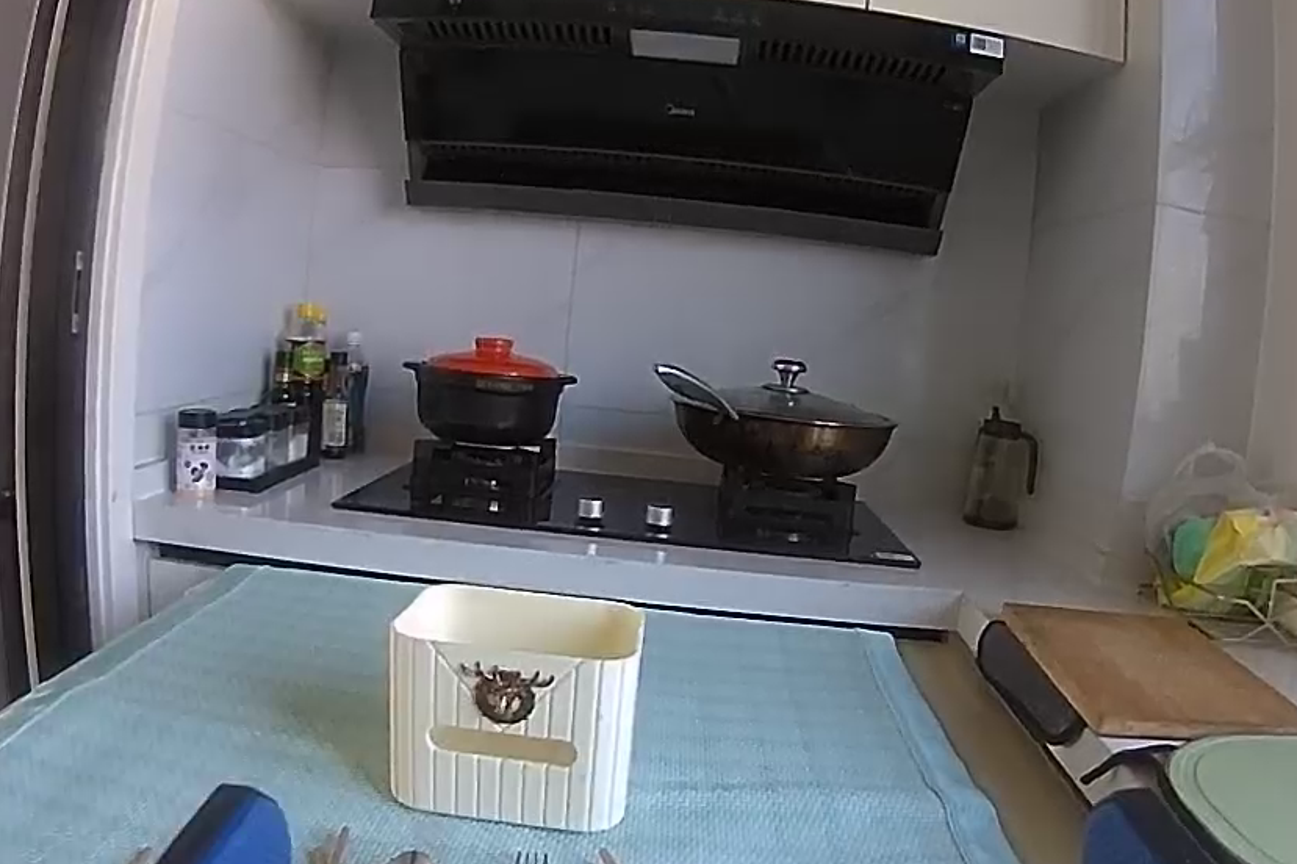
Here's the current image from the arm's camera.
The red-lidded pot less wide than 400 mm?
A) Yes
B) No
A) Yes
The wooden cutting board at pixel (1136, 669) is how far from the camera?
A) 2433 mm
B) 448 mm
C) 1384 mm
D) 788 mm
D) 788 mm
